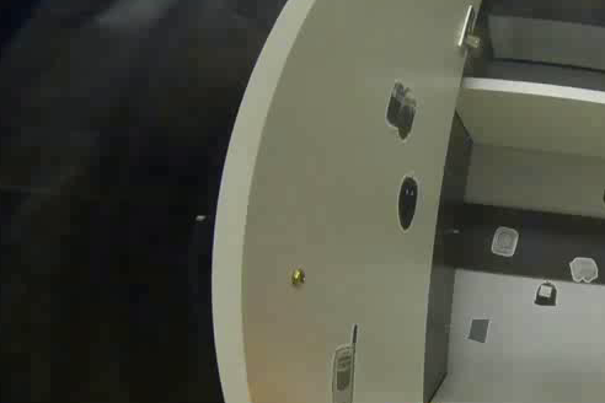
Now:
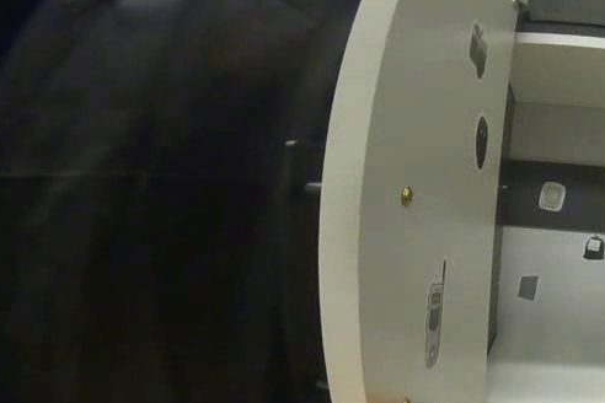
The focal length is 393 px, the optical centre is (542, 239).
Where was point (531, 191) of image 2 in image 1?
[484, 235]
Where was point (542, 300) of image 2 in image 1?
[492, 343]
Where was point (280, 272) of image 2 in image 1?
hidden
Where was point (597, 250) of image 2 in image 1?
[548, 296]
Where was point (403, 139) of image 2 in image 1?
[294, 230]
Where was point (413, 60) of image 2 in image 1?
[304, 149]
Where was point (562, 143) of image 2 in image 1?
[517, 187]
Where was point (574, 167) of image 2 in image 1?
[529, 213]
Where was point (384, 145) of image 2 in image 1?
[269, 242]
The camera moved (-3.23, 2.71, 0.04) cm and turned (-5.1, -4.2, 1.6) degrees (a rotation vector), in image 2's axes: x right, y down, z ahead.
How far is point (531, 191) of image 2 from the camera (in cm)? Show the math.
Same point in image 1: (484, 235)
Lens distortion: too large to triangulate
Depth ≈ 66.0 cm
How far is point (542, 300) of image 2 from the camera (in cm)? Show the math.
Same point in image 1: (492, 343)
Lens distortion: too large to triangulate
Depth ≈ 67.5 cm
